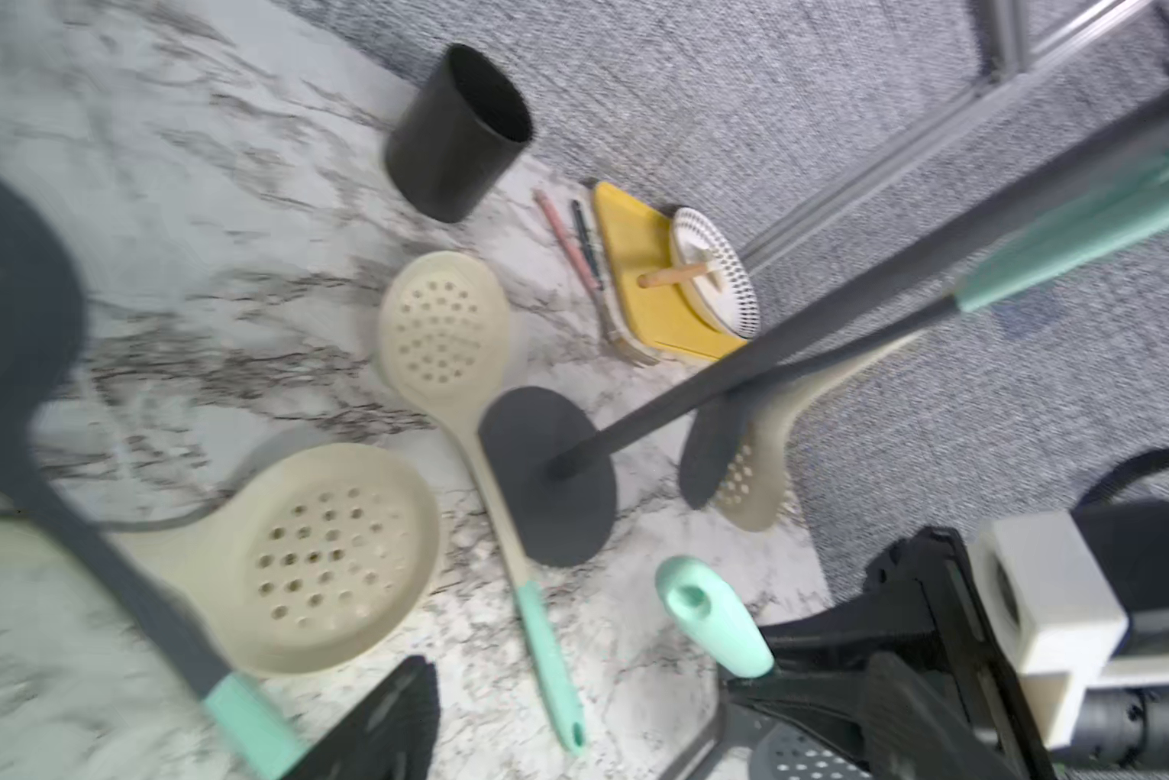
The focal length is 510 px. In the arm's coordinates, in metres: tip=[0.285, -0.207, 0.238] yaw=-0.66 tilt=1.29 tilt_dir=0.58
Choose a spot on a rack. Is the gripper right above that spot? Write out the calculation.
Rack: at (765, 350)
Spot straight below the gripper: (243, 759)
Gap right in the picture ≈ 0.120 m
Gap up in the picture ≈ 0.168 m
Picture right, in the arm's axes = (cos(yaw), sin(yaw)) = (cos(-0.66), sin(-0.66)) = (0.790, -0.613)
Picture up, in the arm's axes = (-sin(yaw), cos(yaw)) = (0.613, 0.790)
Move = gap right * picture right + gap up * picture up = 0.120 * (0.790, -0.613) + 0.168 * (0.613, 0.790) = (0.198, 0.059) m
Target = tip + move = (0.285, -0.207) + (0.198, 0.059) = (0.483, -0.148) m
Distance to move = sqrt(0.198^2 + 0.059^2) = 0.207 m
Lined up (within 0.02 m)? 0.207 >= 0.02, so no
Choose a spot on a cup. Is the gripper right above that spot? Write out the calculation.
Cup: at (460, 134)
Spot straight below the gripper: (243, 759)
Gap right in the picture ≈ -0.031 m (measured parallel to the ground, though from here the point appears right of the landing spot)
Gap up in the picture ≈ 0.337 m
Picture right, in the arm's axes = (cos(yaw), sin(yaw)) = (cos(-0.66), sin(-0.66)) = (0.790, -0.613)
Picture up, in the arm's axes = (-sin(yaw), cos(yaw)) = (0.613, 0.790)
Move = gap right * picture right + gap up * picture up = -0.031 * (0.790, -0.613) + 0.337 * (0.613, 0.790) = (0.182, 0.285) m
Target = tip + move = (0.285, -0.207) + (0.182, 0.285) = (0.467, 0.078) m
Distance to move = sqrt(0.182^2 + 0.285^2) = 0.338 m
Lined up (within 0.02 m)? 0.338 >= 0.02, so no
